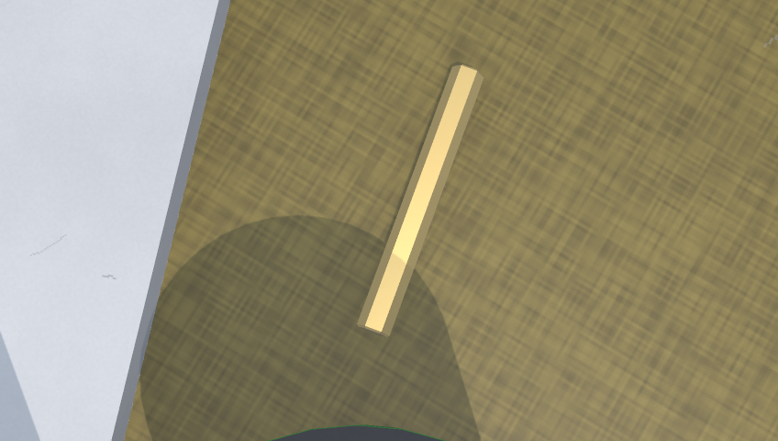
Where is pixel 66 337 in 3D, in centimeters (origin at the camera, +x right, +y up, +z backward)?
(-6.9, -2.5, -26.2)

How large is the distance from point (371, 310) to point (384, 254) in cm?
1.3

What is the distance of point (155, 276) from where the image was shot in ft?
0.88

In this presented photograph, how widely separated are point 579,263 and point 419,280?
1.44 inches

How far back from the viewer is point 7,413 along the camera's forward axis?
259mm

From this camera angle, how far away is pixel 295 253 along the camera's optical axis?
279 millimetres

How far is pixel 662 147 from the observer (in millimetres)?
283

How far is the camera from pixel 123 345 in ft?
0.86

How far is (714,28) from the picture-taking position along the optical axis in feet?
0.94

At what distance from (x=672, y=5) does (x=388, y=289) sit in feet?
0.31

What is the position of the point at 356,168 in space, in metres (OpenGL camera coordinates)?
(-0.007, 0.012, -0.282)

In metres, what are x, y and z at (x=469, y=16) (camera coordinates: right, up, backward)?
(0.019, 0.048, -0.288)

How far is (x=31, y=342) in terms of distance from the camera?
10.30 inches

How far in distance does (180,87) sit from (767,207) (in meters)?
0.14

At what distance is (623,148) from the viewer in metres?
0.28

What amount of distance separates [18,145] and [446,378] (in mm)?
107

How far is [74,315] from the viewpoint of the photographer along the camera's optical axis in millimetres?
263

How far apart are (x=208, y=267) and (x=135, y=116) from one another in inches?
1.48
